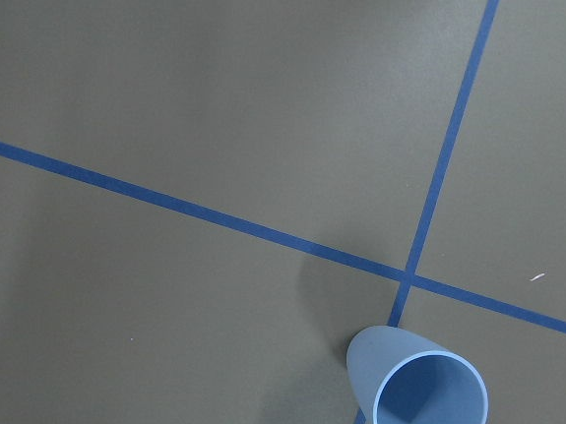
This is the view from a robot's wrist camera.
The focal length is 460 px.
The distance from the camera to the point at [259, 309] comes out to 0.375 metres.
Relative to the camera, the point at [57, 396] sits at a depth of 0.353 metres.
The distance from the camera to the point at [291, 279] comes out to 0.378 metres.
The range from the camera to the point at [548, 405] is 0.420 metres.
The depth at the point at [520, 351] is 0.414 metres.
